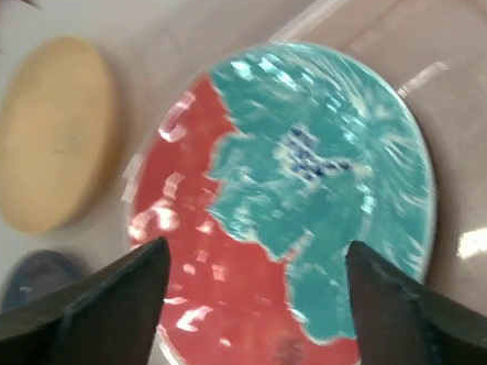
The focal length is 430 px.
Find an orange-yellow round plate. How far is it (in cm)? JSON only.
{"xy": [53, 143], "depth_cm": 44.0}
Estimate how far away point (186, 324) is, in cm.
28.1
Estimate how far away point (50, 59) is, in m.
0.44
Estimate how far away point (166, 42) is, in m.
0.38
